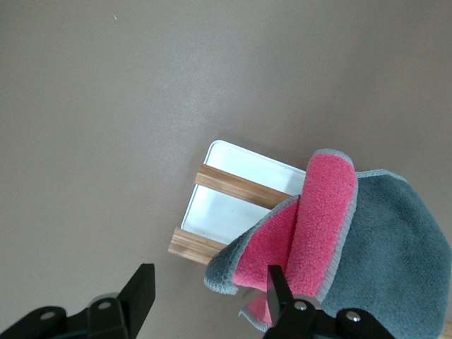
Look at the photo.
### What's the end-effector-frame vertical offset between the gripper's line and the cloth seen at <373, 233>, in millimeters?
up 22

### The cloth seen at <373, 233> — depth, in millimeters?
176

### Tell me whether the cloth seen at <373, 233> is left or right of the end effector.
right

